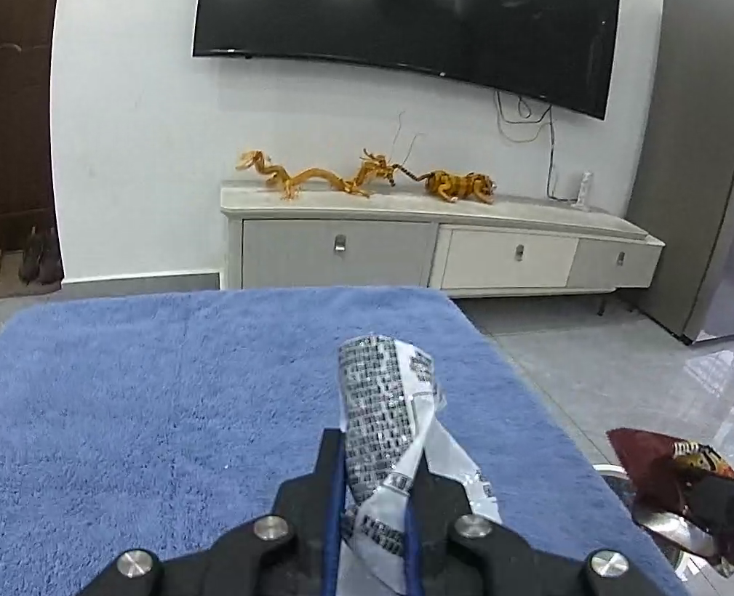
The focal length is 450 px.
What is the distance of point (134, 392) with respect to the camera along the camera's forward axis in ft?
1.203

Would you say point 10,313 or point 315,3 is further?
point 10,313

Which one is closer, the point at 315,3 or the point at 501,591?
the point at 501,591

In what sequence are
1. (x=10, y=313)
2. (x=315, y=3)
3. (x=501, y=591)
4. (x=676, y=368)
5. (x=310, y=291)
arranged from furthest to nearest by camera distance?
(x=676, y=368), (x=10, y=313), (x=315, y=3), (x=310, y=291), (x=501, y=591)

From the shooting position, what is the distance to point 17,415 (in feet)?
1.005

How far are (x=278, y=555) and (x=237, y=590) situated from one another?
0.012m

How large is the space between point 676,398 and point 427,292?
1.258 metres

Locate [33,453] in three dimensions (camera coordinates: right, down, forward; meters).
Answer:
(-0.277, 0.123, 0.276)

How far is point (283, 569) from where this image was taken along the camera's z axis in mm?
68

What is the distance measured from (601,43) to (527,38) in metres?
0.382

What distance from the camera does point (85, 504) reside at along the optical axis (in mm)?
250

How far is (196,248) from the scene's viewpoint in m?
1.427

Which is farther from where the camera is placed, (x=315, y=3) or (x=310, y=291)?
(x=315, y=3)

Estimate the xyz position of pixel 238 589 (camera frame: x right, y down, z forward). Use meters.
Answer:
(-0.021, 0.048, 0.060)

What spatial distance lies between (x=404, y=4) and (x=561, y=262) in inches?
41.93

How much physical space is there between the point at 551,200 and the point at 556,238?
0.362 meters

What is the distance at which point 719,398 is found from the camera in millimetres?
1292

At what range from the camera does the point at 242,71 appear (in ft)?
3.981

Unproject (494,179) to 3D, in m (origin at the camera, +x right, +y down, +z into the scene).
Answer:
(0.494, -0.465, 1.654)

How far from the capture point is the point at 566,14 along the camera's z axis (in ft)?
4.333

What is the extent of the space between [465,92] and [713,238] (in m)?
1.209

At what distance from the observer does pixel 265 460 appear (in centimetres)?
32.2

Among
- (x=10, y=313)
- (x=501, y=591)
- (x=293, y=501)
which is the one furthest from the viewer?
(x=10, y=313)
